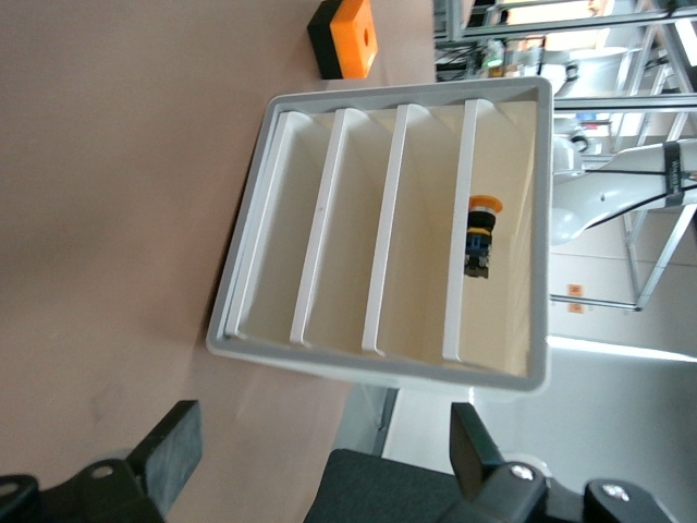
What left/right and up/down correction puts the yellow-orange cap @ (479,234) dead ahead of the jaws?
1) left: 0.133 metres and up: 0.071 metres 2) right: 0.133 metres and up: 0.071 metres 3) left: 0.133 metres and down: 0.071 metres 4) right: 0.133 metres and down: 0.071 metres
2
How far forward, along the gripper's axis, is the yellow-orange cap @ (479,234) from the tips of the jaws?
1) 0.122 metres 2) 0.505 metres 3) 0.060 metres 4) 0.248 metres
4
